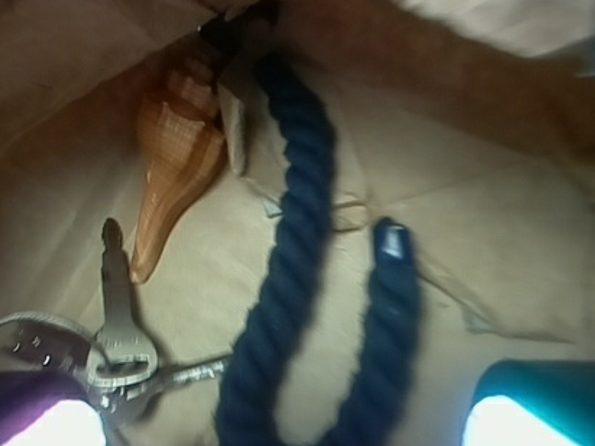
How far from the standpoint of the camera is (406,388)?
0.486ft

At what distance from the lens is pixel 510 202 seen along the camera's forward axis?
16.0cm

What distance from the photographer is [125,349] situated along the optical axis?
6.25 inches

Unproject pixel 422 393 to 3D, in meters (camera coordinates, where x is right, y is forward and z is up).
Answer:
(0.039, 0.148, -0.053)

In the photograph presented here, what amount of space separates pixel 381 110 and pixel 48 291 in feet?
0.45

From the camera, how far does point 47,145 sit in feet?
0.53

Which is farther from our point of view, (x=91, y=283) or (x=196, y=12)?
(x=91, y=283)

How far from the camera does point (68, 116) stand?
160 millimetres

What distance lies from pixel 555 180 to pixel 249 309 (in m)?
0.11

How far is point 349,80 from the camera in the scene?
0.18 metres

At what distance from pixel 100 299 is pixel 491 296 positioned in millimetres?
134

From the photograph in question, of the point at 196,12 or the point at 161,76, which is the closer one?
the point at 196,12

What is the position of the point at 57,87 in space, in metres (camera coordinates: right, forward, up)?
(-0.070, 0.136, 0.040)

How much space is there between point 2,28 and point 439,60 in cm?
13.2

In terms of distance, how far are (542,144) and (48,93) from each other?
0.512 feet

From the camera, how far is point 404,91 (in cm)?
17.2

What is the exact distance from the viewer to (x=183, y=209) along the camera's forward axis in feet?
0.57

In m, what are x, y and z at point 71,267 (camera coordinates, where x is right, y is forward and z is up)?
(-0.084, 0.172, -0.016)

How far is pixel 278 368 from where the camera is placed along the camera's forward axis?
0.15 meters

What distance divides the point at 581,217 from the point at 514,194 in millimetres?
22
